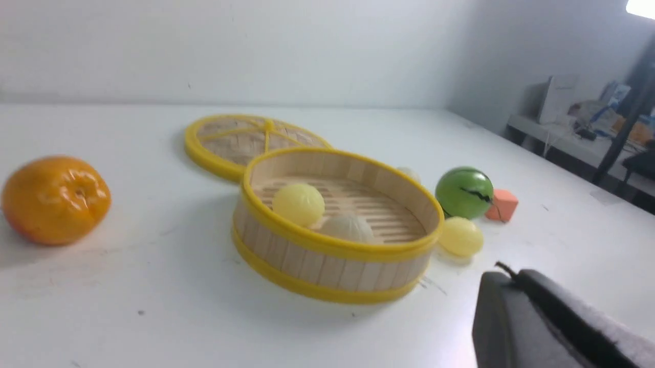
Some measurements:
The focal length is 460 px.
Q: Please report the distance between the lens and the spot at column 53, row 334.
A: The spot at column 53, row 334 sits about 320 mm away.
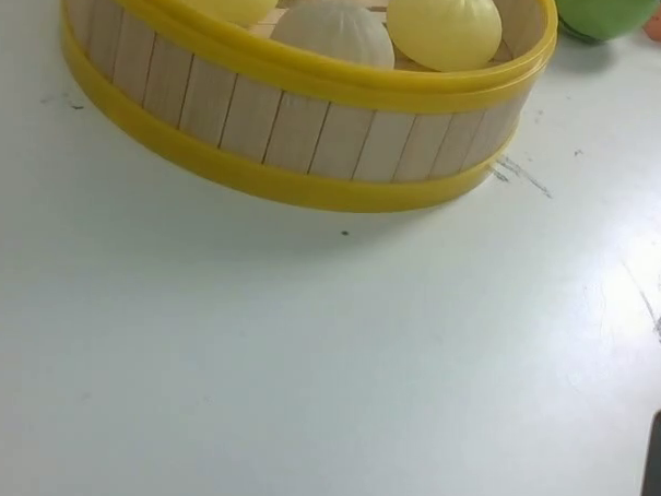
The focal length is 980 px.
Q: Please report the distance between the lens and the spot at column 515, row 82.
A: The spot at column 515, row 82 sits about 412 mm away.
